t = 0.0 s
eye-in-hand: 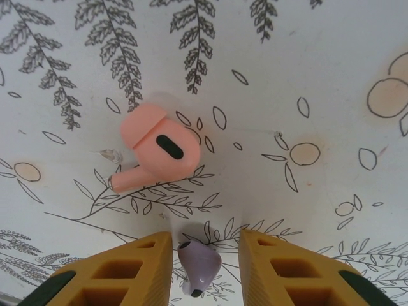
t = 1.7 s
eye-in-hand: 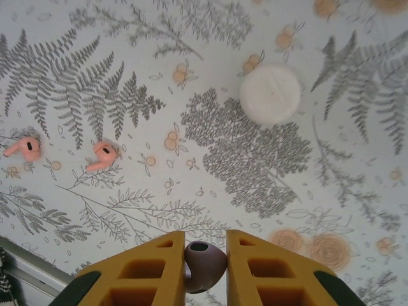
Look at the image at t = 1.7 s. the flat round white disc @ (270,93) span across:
0.049 m
